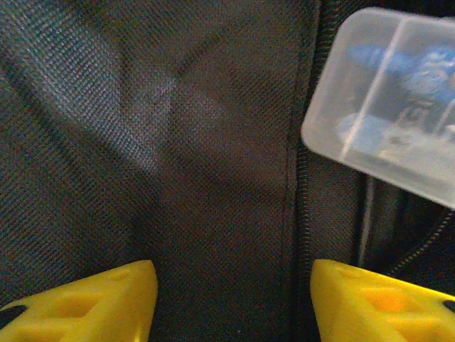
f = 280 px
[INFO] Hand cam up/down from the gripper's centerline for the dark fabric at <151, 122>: up
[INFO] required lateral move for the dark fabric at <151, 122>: left
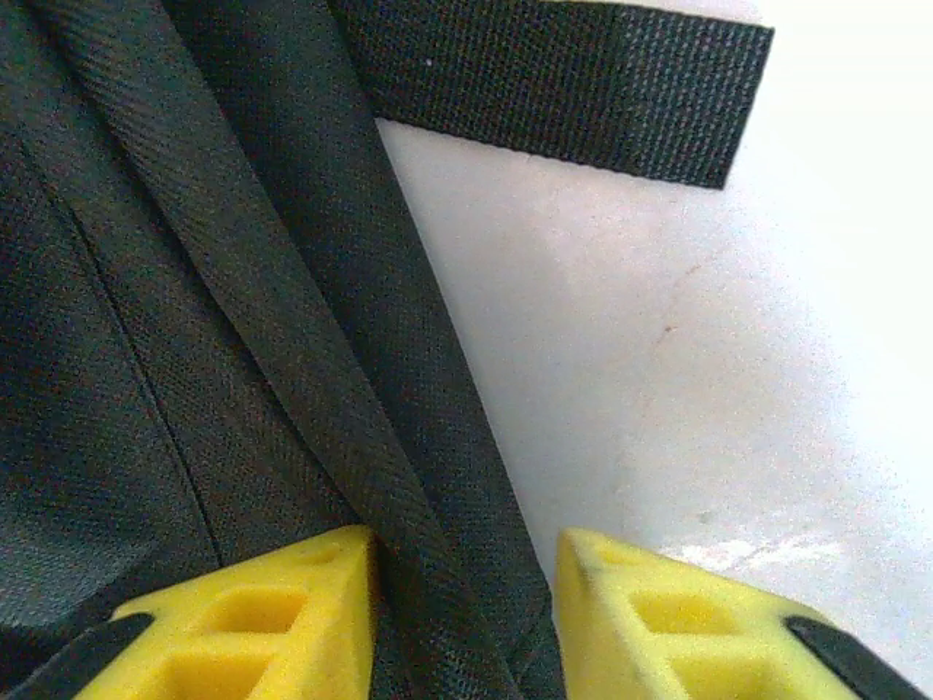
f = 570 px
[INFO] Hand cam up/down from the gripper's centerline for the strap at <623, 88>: up
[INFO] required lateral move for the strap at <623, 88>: right
